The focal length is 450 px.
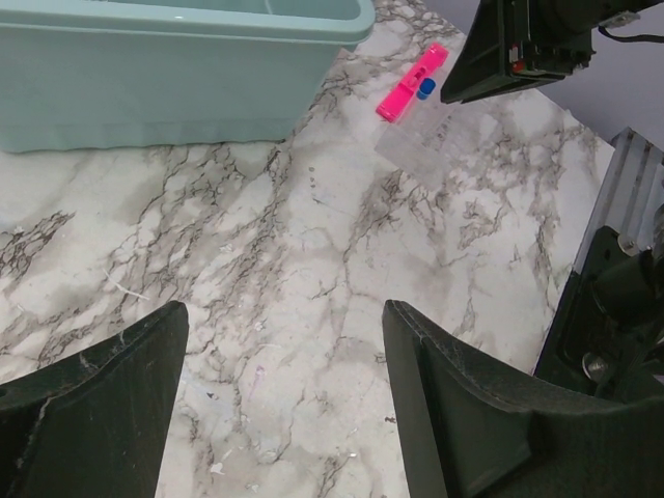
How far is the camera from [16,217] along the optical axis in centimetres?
31.0

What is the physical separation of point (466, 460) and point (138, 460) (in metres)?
0.072

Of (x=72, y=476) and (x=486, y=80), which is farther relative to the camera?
(x=486, y=80)

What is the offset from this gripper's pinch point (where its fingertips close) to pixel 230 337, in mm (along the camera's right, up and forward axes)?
(-60, -45, 178)

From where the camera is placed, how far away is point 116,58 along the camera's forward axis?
0.269 metres

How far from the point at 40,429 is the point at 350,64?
0.520 metres

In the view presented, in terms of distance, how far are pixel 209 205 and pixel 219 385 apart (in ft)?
0.483

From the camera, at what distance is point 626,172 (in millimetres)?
615

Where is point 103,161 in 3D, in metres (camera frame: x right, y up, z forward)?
(-0.186, 0.071, 0.355)

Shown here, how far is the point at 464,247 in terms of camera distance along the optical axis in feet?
1.477

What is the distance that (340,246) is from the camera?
398mm

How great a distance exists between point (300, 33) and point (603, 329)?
395 millimetres

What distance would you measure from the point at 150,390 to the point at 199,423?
8.13 inches

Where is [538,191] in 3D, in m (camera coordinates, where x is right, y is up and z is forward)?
(0.240, 0.067, 0.533)

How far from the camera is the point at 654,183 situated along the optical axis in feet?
2.046

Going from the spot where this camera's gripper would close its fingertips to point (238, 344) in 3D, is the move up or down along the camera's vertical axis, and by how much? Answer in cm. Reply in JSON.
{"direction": "down", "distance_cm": 5.0}

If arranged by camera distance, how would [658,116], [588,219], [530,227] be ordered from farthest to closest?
[658,116] > [588,219] > [530,227]

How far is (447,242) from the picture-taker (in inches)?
17.55

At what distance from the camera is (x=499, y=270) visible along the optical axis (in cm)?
45.3

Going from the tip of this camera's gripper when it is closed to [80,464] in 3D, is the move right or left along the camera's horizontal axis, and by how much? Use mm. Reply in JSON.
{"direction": "left", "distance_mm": 28}

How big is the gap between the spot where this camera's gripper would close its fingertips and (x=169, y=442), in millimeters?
191

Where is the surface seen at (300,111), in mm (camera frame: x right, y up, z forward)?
(-28, 119, 388)

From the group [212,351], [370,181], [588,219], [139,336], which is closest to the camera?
[139,336]

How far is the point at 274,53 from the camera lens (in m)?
0.306

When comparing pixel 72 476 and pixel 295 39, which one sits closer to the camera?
pixel 72 476

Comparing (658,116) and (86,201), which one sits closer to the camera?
(86,201)

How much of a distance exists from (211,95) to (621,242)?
0.478 meters
